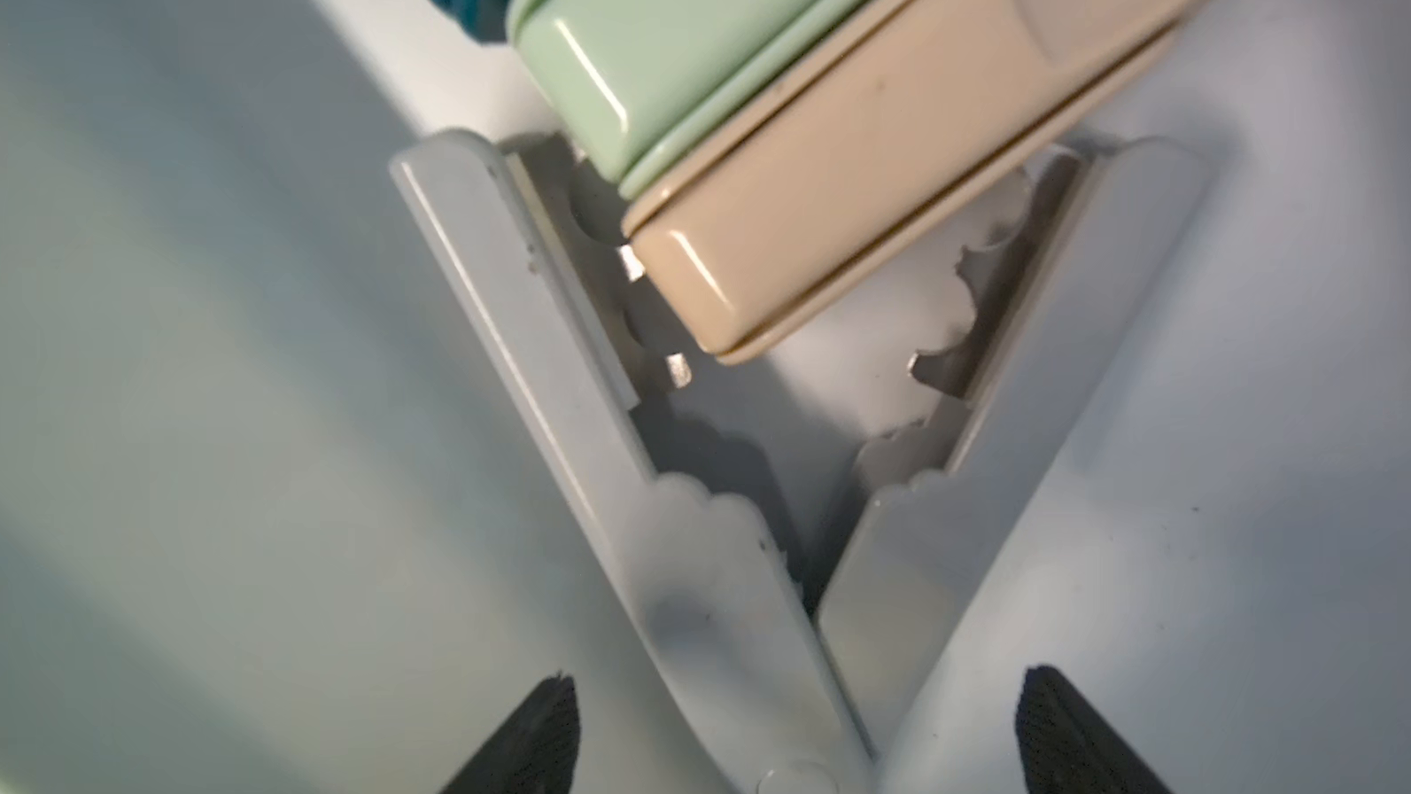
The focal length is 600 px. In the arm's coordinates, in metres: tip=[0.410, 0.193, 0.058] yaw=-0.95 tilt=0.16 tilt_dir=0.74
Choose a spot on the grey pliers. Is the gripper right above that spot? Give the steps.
Grey pliers: at (734, 611)
Going straight down, the gripper lands at: (798, 660)
Offset right in the picture ≈ -0.012 m
Offset up in the picture ≈ 0.010 m
Picture right, in the arm's axes = (cos(yaw), sin(yaw)) = (cos(-0.95), sin(-0.95)) = (0.582, -0.813)
Picture up, in the arm's axes = (-sin(yaw), cos(yaw)) = (0.813, 0.582)
Move = offset right × picture right + offset up × picture up = -0.012 × (0.582, -0.813) + 0.010 × (0.813, 0.582) = (0.001, 0.016) m
Goal = tip + move = (0.410, 0.193) + (0.001, 0.016) = (0.411, 0.209) m
Distance to move = √(0.001² + 0.016²) = 0.016 m
Lined up (within 0.02 m)? 0.016 < 0.02, so yes
